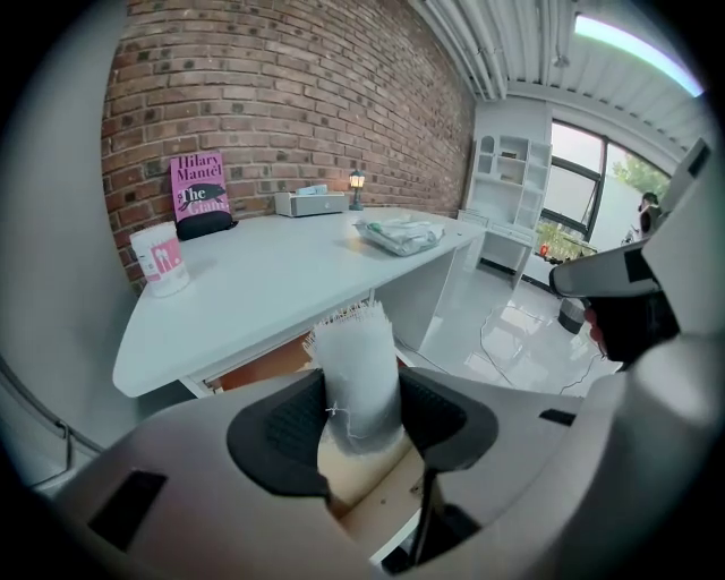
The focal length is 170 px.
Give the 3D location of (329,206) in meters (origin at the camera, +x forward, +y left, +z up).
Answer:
(0.586, 0.118, 0.298)

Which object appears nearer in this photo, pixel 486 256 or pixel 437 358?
pixel 437 358

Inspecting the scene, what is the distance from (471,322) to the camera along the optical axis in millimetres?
1258

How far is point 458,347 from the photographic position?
40.71 inches

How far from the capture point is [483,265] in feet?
8.047

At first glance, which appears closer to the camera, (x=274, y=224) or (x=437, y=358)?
(x=274, y=224)

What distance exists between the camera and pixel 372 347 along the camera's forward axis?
3.01 inches

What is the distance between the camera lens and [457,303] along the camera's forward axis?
1481 mm

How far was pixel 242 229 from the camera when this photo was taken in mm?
393

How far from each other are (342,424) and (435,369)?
1000 millimetres

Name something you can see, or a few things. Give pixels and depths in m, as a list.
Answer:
- small white ribbed cylinder (356, 373): 0.075 m

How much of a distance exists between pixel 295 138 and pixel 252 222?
0.388 meters

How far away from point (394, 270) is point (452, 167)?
2.193 metres

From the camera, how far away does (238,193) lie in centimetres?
47.5

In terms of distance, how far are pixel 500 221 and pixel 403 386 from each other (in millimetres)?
2479

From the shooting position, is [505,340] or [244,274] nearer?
[244,274]

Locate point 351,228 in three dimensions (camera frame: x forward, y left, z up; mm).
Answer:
(421, 24, 153)

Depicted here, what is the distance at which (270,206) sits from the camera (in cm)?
58.2
